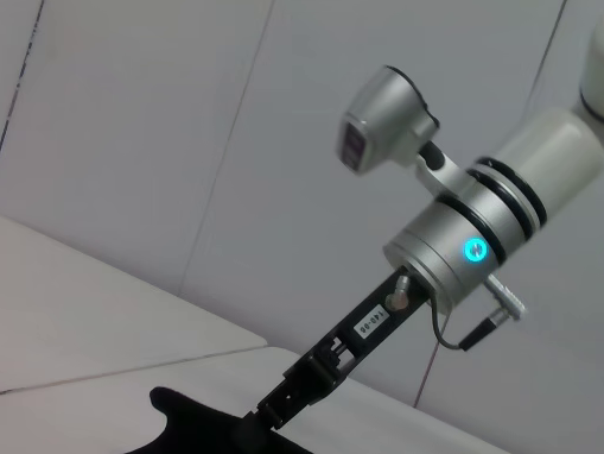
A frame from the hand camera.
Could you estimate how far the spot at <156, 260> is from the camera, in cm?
105.5 cm
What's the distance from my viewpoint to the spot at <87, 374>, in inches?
24.4 in
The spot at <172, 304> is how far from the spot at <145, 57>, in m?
0.372 m
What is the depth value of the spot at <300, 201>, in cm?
97.5 cm
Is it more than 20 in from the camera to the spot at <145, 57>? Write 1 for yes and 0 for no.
1
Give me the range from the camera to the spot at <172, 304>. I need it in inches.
38.3 in
